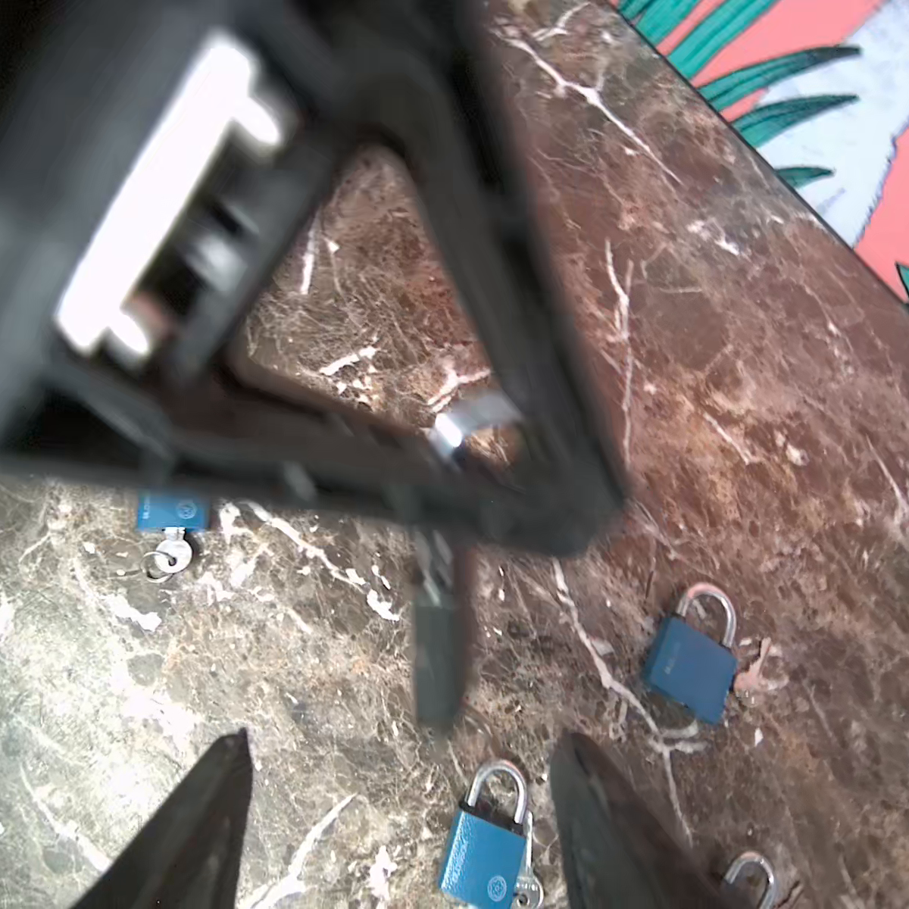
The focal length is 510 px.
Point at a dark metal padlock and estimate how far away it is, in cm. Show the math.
Position in the image: (689, 670)
Opposite edges: (678, 702), (717, 587)
Size in pixels = sqrt((717 - 678)^2 + (702 - 587)^2) = 121 px
Physical size ≈ 7.1 cm
Distance = focal length * physical size / size in pixels = 510 * 7.1 / 121 = 29.9 cm
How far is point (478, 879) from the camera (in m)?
0.250
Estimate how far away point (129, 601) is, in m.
0.277
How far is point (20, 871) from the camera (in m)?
0.241
